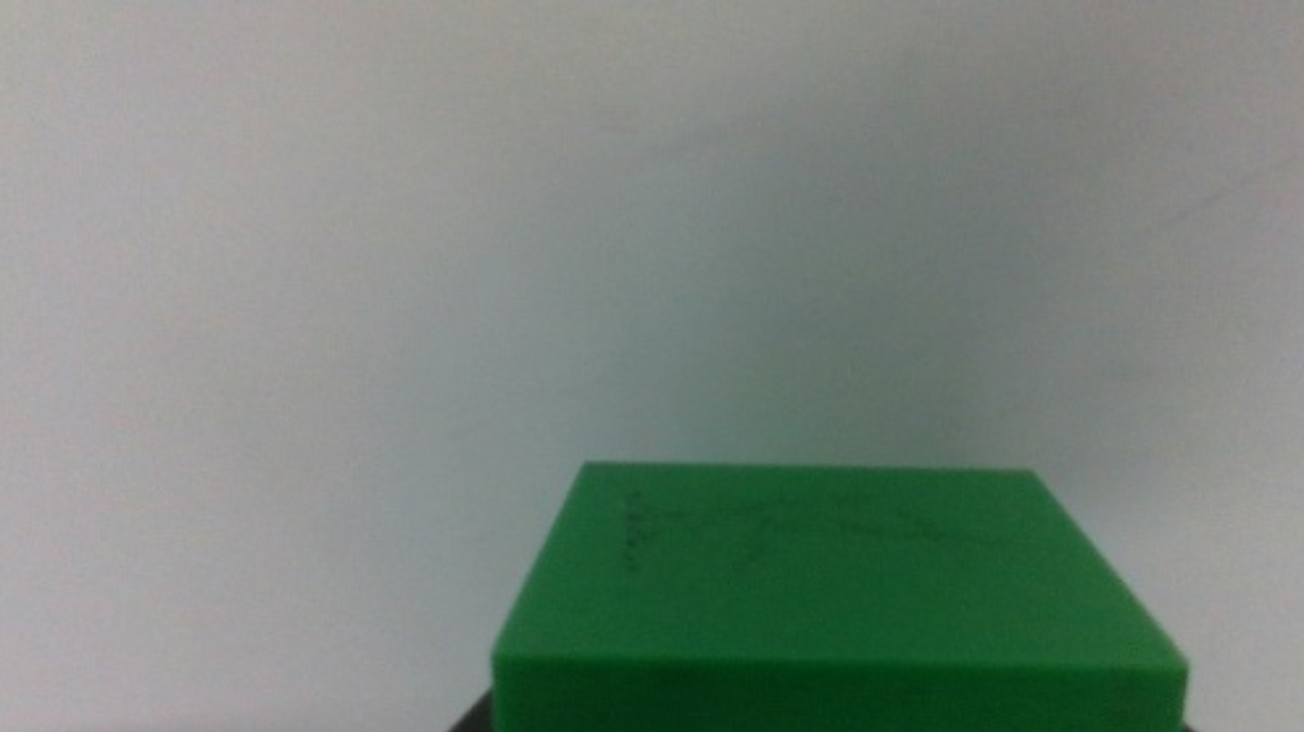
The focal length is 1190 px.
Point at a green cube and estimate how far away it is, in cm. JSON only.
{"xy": [839, 712], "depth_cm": 8.9}
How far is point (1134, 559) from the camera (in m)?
0.175
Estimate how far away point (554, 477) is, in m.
0.174
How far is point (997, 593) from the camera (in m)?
0.103
